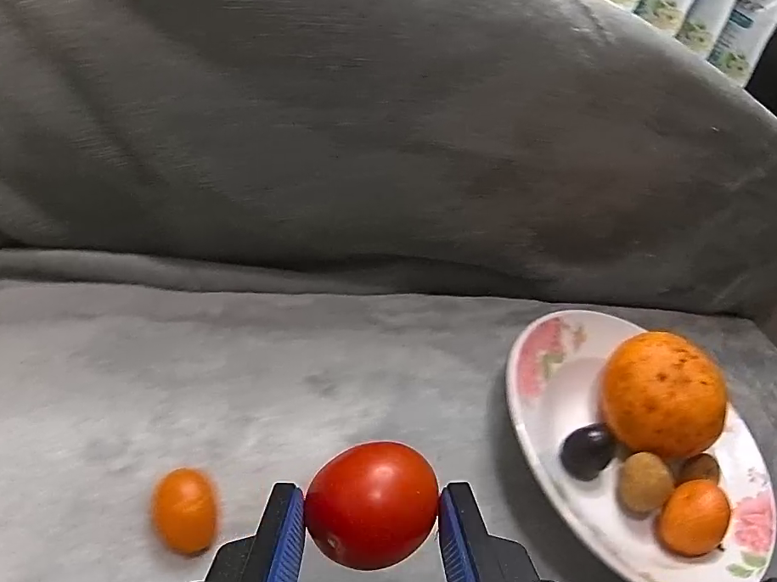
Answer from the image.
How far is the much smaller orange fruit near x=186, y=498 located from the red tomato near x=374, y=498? The distance is about 8.1 centimeters.
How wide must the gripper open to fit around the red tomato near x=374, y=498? About 3.2 centimeters.
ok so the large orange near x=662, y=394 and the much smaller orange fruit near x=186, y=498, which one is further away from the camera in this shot The large orange is farther.
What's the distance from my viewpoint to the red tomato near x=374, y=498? Around 11.1 centimeters.
